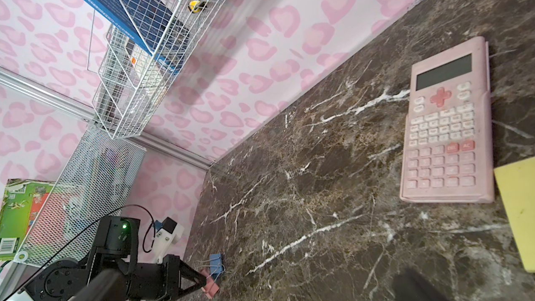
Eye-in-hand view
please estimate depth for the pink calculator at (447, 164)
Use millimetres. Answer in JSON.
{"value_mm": 269}
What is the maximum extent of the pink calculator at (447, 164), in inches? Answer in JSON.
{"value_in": 6.4}
